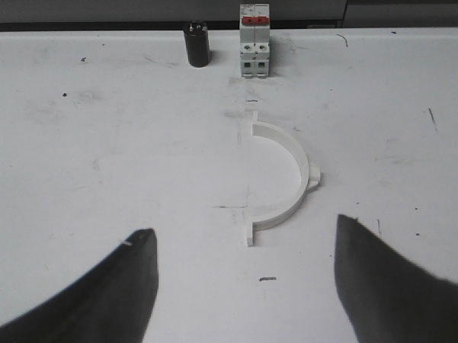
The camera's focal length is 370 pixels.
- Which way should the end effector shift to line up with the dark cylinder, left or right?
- Left.
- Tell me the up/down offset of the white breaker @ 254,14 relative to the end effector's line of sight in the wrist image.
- Up: 6.6 cm.
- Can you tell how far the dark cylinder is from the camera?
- 45.6 cm.
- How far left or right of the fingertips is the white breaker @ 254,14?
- Right: 1.0 cm.
